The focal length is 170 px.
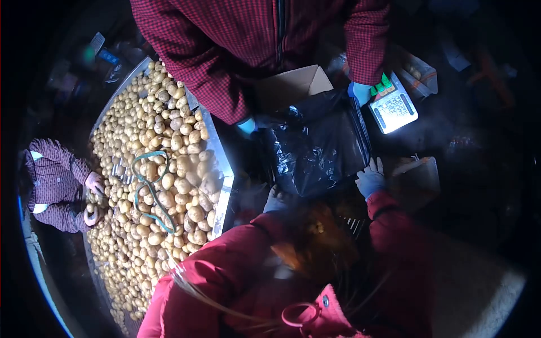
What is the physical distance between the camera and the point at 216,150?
416 mm

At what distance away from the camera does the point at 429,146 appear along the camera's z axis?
3.685ft

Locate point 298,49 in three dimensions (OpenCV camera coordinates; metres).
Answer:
(0.043, -0.342, 0.367)

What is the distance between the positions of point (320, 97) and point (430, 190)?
0.650 metres

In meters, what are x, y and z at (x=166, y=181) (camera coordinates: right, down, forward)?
(-0.320, 0.010, 0.404)

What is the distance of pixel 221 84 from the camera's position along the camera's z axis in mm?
358

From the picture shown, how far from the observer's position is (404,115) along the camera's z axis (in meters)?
0.461

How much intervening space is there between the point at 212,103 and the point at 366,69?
1.362 feet

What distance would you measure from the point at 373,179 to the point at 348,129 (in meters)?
0.183

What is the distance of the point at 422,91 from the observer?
0.549 m

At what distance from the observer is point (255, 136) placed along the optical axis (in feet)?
1.825

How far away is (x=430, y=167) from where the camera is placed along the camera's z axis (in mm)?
570

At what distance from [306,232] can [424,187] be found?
725mm

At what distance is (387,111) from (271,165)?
0.458 metres

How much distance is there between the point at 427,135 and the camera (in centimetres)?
111.9

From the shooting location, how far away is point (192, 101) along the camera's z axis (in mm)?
452

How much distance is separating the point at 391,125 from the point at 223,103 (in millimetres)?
552

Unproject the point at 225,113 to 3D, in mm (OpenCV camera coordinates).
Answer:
(-148, -170, 412)
